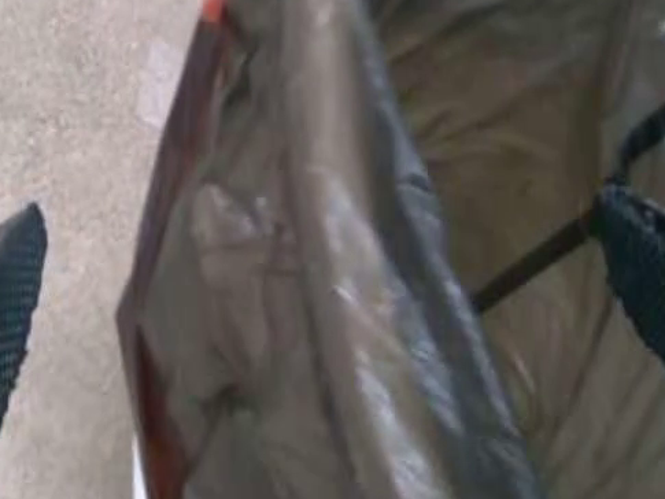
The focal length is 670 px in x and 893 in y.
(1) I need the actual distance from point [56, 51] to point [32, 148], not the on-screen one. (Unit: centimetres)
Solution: The 3D distance between point [56, 51] and point [32, 148] comes to 5.2 cm.
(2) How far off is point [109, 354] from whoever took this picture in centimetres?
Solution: The estimated depth of point [109, 354] from the camera is 34.2 cm.
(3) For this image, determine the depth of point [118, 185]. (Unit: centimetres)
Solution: The camera is separated from point [118, 185] by 37.2 cm.
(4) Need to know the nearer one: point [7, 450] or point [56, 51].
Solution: Between point [56, 51] and point [7, 450], the nearer to the camera turns out to be point [7, 450].
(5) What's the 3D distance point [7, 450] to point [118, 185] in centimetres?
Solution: The straight-line distance between point [7, 450] and point [118, 185] is 12.3 cm.
